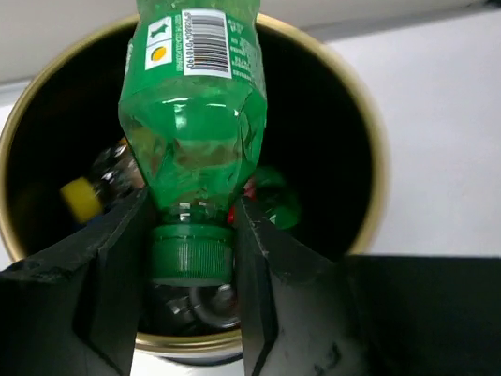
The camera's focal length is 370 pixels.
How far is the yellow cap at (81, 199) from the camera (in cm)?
27.1
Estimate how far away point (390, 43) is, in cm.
61.1
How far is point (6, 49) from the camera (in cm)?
53.8
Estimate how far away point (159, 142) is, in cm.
12.7
